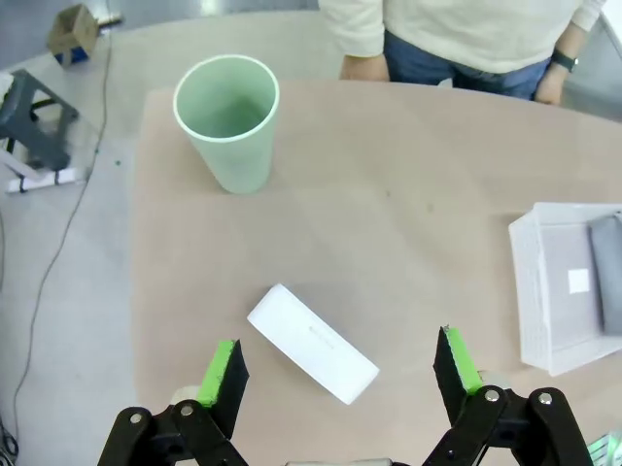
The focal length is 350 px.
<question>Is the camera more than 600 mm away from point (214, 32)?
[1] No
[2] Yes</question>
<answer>[2]</answer>
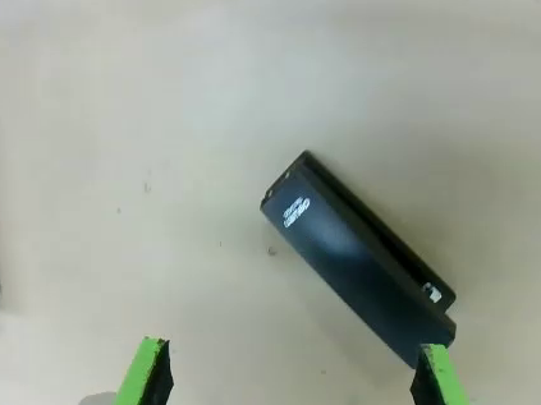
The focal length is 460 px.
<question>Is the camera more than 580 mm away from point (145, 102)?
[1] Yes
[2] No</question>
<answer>[2]</answer>
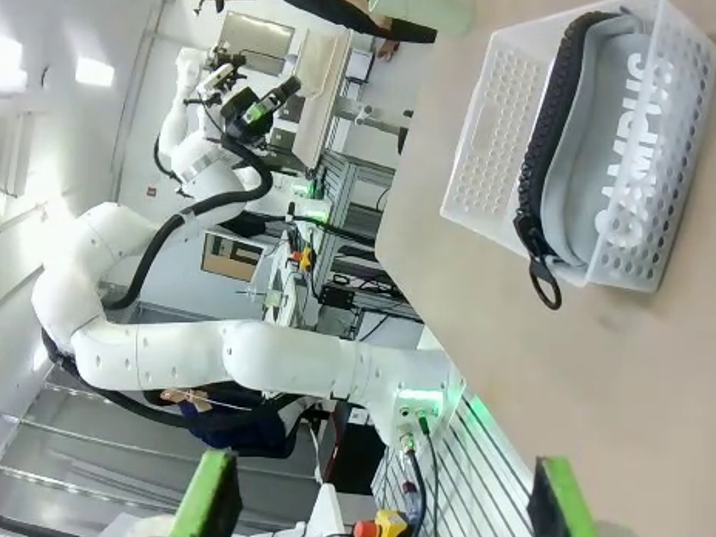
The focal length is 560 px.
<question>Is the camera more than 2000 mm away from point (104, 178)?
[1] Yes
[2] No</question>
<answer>[1]</answer>
